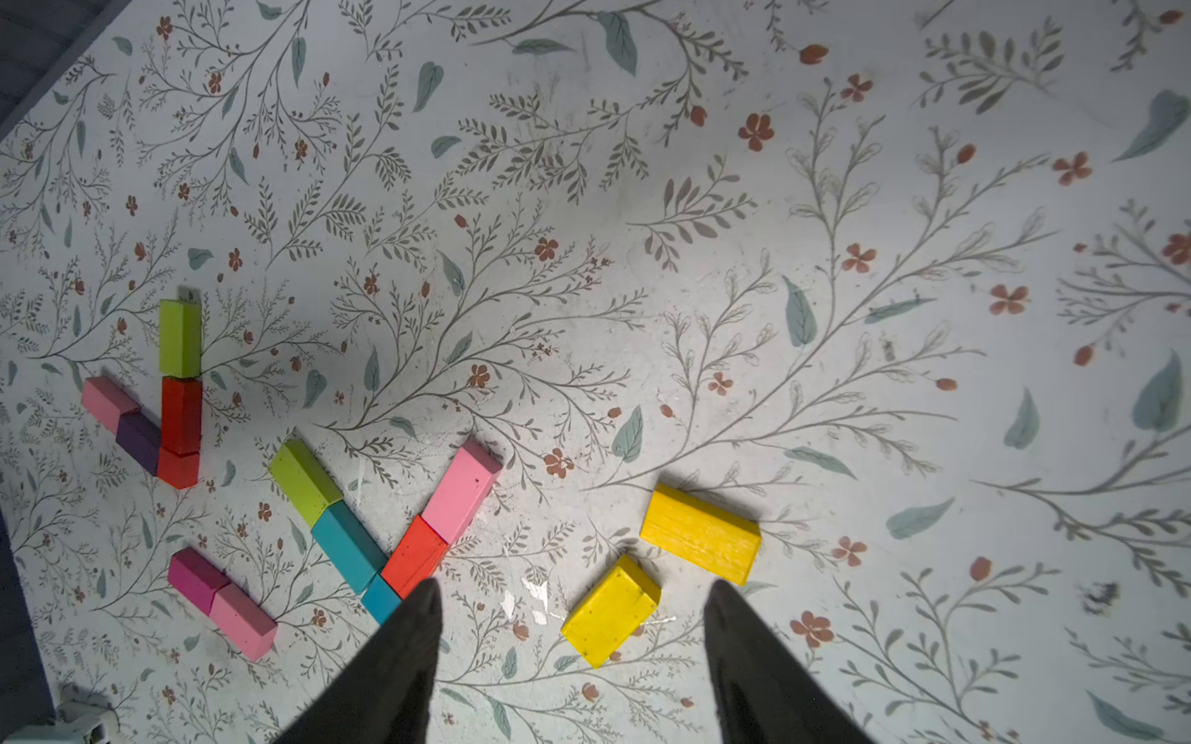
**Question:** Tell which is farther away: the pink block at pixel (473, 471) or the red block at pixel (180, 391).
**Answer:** red block

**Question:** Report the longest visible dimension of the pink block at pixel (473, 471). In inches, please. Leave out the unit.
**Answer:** 2.5

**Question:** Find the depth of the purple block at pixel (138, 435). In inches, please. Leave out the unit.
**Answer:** 15.1

